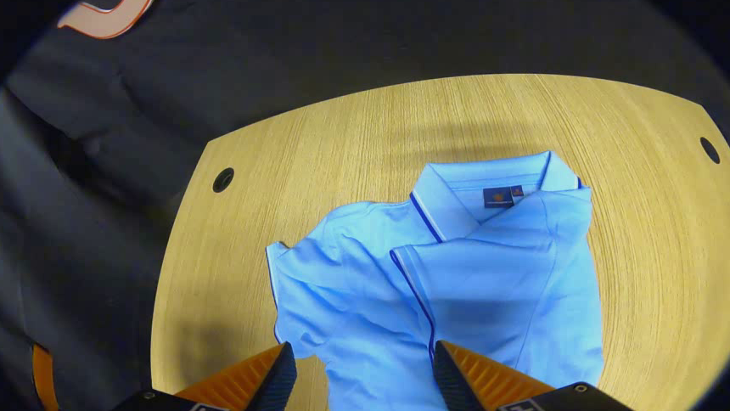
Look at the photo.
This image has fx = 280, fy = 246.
Question: Next: the point at (334, 367) or the point at (173, 161), which is closer to the camera?
Answer: The point at (334, 367).

Question: Determine whether the point at (261, 63) is located at a distance greater than 21cm from the camera. (Y/N)
Answer: Y.

Question: How far does the point at (468, 222) lie from the point of view of this shot (cm)? Roughly is fine.
Answer: Approx. 24cm.

Question: Note to self: check how much farther the point at (379, 166) is from the camera than the point at (566, 211). Give it in cm. Roughly is fine.
Answer: Approx. 12cm.

Question: distance camera the point at (186, 273)
Give it in cm. Roughly is fine.
Answer: Approx. 38cm.

Question: What's the distance between the point at (261, 63) and the point at (334, 367) (cm)? Roughly is fine.
Answer: Approx. 47cm.

